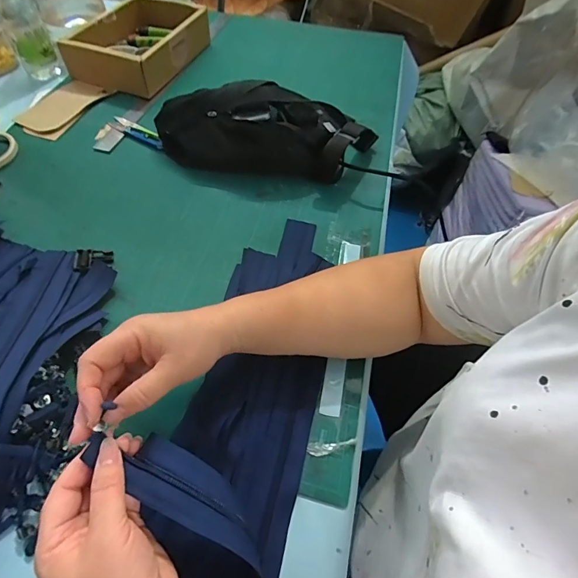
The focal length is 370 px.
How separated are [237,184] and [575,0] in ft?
3.384

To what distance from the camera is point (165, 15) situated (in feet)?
2.347

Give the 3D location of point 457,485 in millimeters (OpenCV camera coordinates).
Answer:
(111, 129, 259)

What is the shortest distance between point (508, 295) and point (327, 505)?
22.3 centimetres

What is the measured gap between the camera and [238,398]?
0.346m

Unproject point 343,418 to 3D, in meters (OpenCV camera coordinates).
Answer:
(0.051, 0.121, 0.360)

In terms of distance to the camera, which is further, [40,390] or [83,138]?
[83,138]

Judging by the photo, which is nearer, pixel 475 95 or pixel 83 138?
pixel 83 138

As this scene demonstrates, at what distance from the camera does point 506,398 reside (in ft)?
0.799

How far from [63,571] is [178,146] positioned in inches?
18.88

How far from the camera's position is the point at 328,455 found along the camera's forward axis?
34.2cm

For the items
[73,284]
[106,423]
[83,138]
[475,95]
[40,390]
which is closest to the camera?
[106,423]

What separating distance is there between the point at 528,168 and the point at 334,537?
3.570 feet

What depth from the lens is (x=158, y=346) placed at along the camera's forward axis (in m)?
0.282

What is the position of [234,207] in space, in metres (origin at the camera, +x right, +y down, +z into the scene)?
(-0.074, -0.110, 0.498)

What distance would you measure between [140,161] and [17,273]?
23.9cm

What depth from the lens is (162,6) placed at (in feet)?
2.334

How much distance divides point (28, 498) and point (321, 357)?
10.91 inches

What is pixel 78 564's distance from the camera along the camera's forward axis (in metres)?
0.219

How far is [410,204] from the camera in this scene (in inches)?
59.86

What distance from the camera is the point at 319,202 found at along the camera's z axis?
0.515 m

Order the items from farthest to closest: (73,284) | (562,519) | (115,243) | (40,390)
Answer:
(115,243) → (73,284) → (40,390) → (562,519)

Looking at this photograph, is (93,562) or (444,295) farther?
(444,295)
